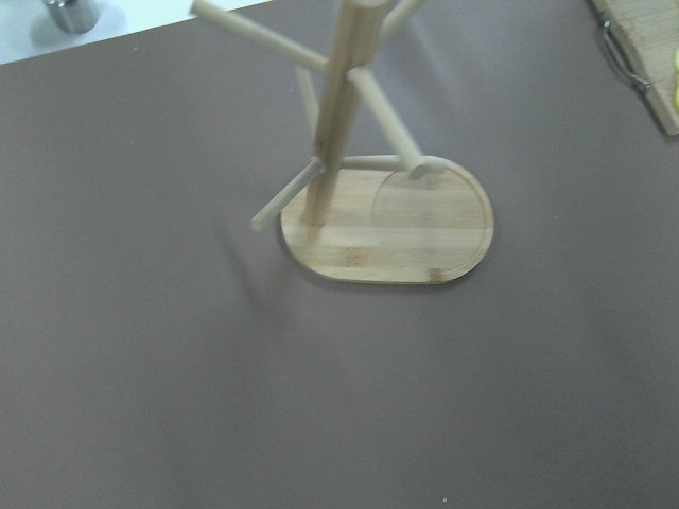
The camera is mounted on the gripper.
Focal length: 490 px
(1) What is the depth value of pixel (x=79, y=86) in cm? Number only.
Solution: 51.3
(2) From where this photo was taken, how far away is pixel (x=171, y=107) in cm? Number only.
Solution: 51.9
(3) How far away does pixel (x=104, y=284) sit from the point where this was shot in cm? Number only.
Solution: 45.8
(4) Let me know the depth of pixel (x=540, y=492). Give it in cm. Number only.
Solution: 44.9
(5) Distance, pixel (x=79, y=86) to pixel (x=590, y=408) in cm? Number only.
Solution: 61.0
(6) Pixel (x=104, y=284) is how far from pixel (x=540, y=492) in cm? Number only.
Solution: 44.4
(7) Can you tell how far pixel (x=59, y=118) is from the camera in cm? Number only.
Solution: 50.1
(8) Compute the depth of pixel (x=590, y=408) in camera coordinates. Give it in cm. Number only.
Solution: 47.8
